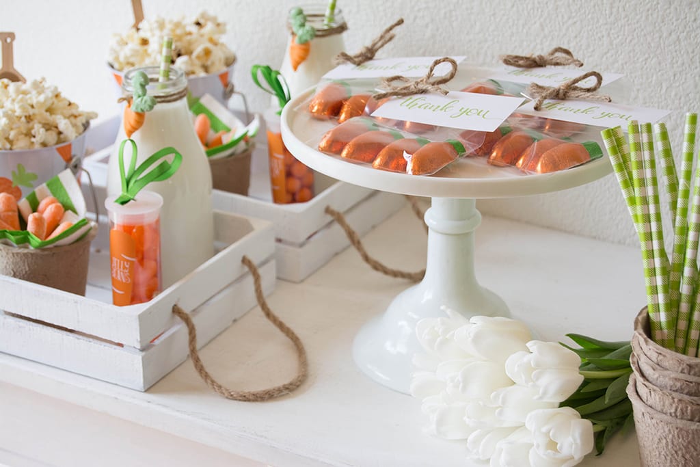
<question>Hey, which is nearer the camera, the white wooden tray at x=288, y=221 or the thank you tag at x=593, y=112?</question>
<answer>thank you tag</answer>
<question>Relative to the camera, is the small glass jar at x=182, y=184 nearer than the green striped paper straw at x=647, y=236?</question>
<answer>No</answer>
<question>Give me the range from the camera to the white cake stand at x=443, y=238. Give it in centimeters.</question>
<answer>107.6</answer>
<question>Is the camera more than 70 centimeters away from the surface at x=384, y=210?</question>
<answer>Yes</answer>
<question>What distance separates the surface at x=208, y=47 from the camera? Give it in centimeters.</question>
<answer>134.2</answer>
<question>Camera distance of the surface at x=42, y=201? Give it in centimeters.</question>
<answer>115.1</answer>
